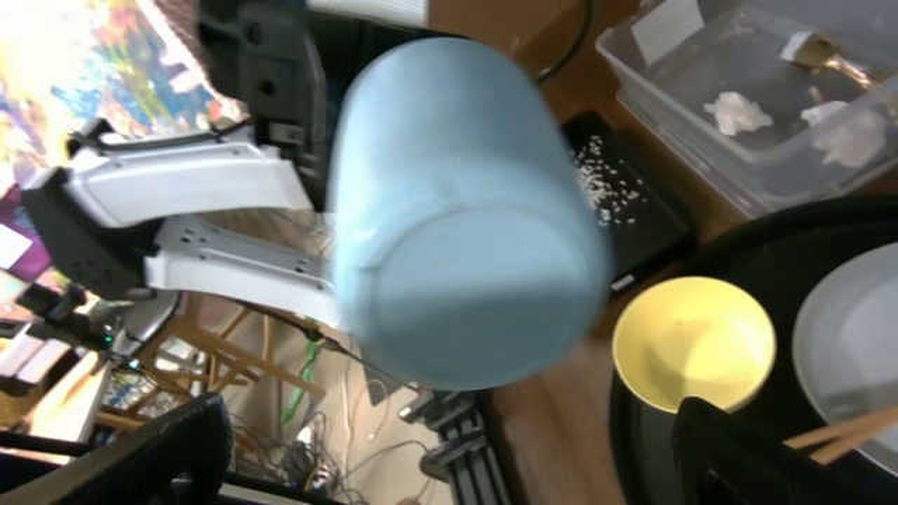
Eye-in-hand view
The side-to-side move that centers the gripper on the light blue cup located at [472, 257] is 0.5 centimetres to the right.
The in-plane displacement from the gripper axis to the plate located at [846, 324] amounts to 30.9 centimetres to the right and 12.5 centimetres down.
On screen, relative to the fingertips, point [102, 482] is lower.
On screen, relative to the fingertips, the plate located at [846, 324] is higher.
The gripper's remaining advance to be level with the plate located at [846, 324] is 22.4 centimetres.
